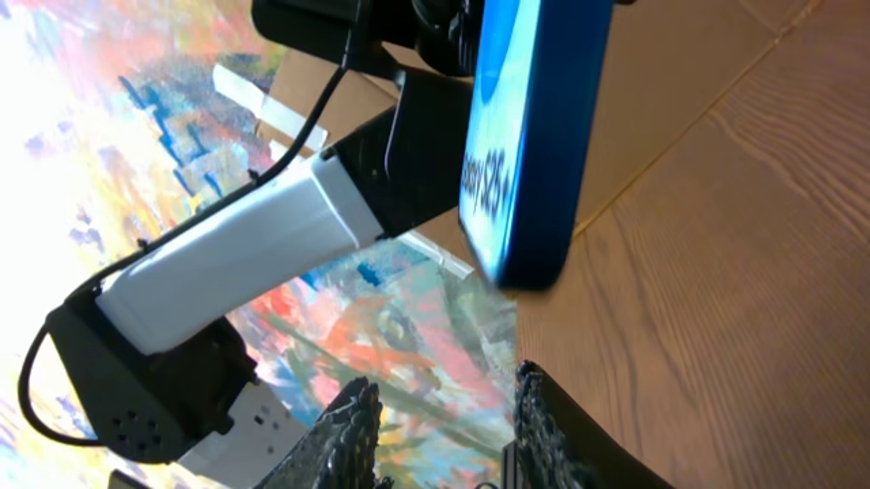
The side-to-side move that centers the gripper on the phone at column 541, row 34 is 0.5 inches right.
Seen from the hand camera, aiming at the phone at column 541, row 34 calls for a shift up.
The phone at column 541, row 34 sits 1.9 inches from the camera.
